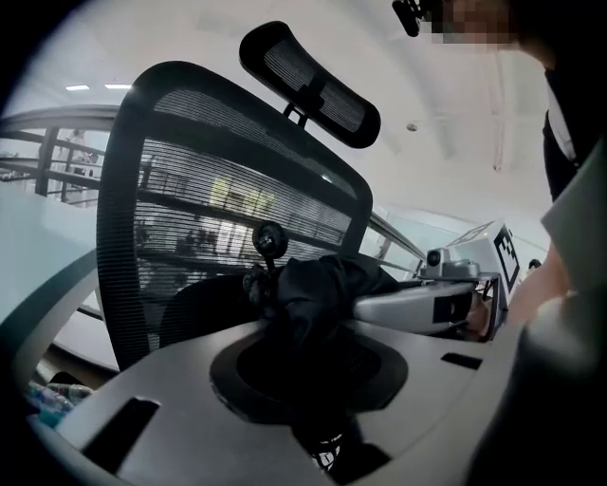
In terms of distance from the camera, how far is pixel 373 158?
420.3cm

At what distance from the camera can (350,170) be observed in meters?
0.332

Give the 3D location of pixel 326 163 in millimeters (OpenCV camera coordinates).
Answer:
(51, -180, 293)

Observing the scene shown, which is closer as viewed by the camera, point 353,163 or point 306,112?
point 306,112

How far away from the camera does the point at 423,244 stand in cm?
431.0

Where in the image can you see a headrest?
[314, 81]

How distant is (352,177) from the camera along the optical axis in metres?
0.341

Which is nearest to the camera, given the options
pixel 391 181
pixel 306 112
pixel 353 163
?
pixel 306 112

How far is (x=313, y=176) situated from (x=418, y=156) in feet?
15.691

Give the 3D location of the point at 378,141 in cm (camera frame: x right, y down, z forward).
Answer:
(217.0, -297.3, 336.3)

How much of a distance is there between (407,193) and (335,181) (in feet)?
14.653

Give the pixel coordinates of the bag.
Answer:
(318, 286)

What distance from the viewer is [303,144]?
25.5 centimetres

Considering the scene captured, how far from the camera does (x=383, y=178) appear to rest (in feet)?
13.176

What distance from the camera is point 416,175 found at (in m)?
3.170

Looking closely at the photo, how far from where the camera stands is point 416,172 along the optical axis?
315.9cm

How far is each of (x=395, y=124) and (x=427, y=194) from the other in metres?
1.939

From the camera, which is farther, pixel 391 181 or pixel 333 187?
pixel 391 181

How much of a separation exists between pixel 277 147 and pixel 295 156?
0.039m
